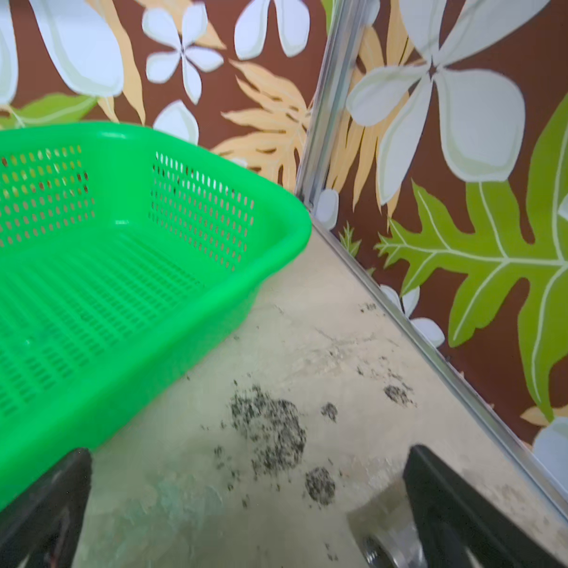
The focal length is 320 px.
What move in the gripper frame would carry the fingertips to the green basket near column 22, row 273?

left: 201 mm; down: 31 mm; forward: 192 mm

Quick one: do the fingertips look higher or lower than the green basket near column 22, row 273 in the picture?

lower

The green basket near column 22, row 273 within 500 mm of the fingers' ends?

yes

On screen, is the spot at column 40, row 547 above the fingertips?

no

